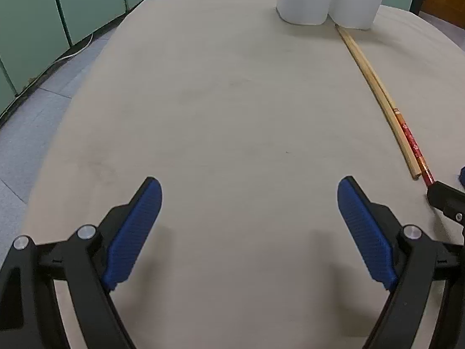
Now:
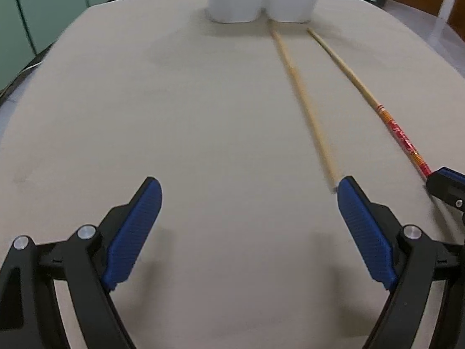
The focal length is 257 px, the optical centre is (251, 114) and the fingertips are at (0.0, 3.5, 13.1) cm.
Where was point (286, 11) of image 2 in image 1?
[350, 18]
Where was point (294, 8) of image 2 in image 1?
[358, 15]
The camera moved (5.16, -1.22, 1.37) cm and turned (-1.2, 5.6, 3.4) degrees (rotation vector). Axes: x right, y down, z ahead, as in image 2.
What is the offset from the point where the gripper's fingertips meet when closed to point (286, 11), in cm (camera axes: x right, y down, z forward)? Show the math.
Same point in image 1: (350, 18)
Lens distortion: too large to triangulate
Depth: about 30.6 cm
Right of the camera: about 4.5 cm
Down from the camera: about -13.0 cm
Offset = (right, down, depth) - fingertips = (4.5, -13.0, 30.6) - (0.0, 3.5, 13.1) = (4.5, -16.5, 17.5) cm
Between the fingers? no
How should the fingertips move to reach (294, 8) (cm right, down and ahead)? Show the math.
Same point in image 1: (358, 15)
Lens distortion: too large to triangulate
Depth: about 30.3 cm
Right of the camera: about 5.4 cm
Down from the camera: about -13.4 cm
Offset = (right, down, depth) - fingertips = (5.4, -13.4, 30.3) - (0.0, 3.5, 13.1) = (5.4, -16.9, 17.2) cm
Between the fingers? no
